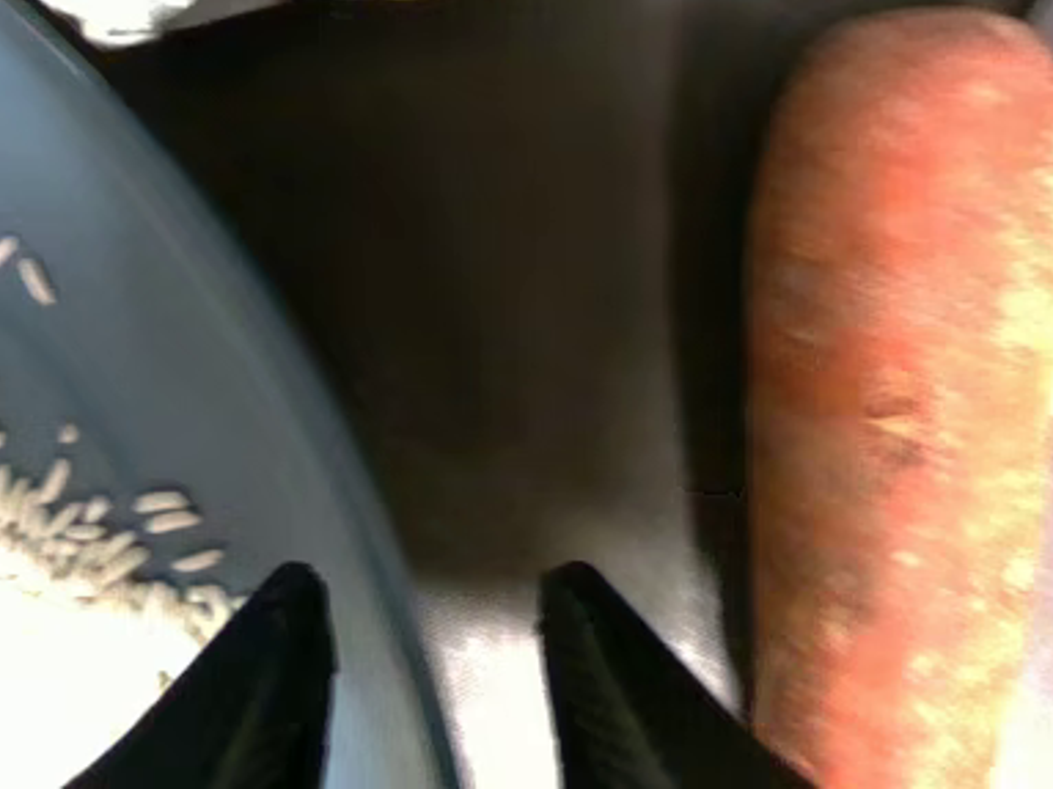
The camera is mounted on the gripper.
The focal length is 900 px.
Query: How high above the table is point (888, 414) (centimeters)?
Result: 2.6 centimetres
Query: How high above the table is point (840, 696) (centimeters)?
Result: 2.2 centimetres
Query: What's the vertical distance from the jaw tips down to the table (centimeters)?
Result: 1.7 centimetres
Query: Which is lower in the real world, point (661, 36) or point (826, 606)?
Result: Point (661, 36)
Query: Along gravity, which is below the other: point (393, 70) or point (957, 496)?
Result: Point (393, 70)
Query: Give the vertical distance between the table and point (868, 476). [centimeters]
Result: 2.5 centimetres
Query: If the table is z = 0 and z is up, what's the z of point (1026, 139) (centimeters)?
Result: 2.8 centimetres
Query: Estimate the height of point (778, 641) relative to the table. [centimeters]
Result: 1.7 centimetres
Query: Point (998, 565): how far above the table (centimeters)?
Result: 2.7 centimetres
